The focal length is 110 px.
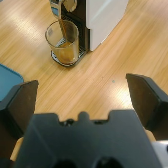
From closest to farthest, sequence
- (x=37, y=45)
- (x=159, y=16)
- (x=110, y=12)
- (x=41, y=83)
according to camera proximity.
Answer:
(x=110, y=12), (x=41, y=83), (x=37, y=45), (x=159, y=16)

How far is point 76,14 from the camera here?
0.234 meters

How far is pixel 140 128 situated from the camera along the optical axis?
0.047 metres

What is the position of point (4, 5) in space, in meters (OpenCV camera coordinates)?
(-0.303, -0.299, 0.428)

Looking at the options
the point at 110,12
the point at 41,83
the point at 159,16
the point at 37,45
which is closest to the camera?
the point at 110,12

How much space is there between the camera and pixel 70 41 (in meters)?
0.336

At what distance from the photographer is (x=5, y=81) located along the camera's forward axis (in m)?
0.331

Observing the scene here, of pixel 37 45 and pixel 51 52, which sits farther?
pixel 37 45

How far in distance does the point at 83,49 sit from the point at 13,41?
239 mm

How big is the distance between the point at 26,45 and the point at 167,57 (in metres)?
0.440

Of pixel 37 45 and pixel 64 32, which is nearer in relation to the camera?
pixel 64 32

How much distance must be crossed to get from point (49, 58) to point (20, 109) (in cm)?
29.4

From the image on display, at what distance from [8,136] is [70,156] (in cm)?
5.9

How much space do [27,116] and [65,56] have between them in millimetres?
207

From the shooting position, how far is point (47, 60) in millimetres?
353

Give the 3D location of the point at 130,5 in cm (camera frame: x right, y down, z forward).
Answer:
(16.6, -27.5, 41.7)

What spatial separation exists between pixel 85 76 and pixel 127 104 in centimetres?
14.0

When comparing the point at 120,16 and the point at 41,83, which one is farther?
the point at 120,16

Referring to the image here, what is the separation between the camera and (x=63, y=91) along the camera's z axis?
1.059ft

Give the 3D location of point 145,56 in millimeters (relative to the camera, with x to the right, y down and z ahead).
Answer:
(185, -83, 354)

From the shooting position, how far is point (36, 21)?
40.1cm

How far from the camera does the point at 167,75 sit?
33.4 cm

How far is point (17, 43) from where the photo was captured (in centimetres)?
37.4
